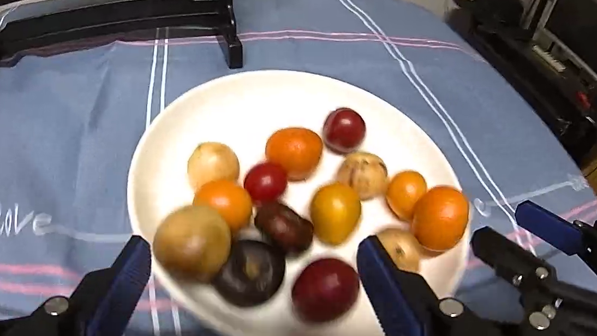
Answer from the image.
deeper object, the blue striped cloth vs the black stand	The black stand.
the tan round fruit at x=193, y=242 distance to camera	16.3cm.
estimated depth of the round white plate	28.1cm.
range the dark purple round fruit at x=250, y=272 to the blue striped cloth at x=46, y=143	22.0cm.
the tan round fruit at x=193, y=242 est. width	4.0cm.
distance between the yellow tomato at x=336, y=212 and the black stand at x=102, y=21	34.8cm.
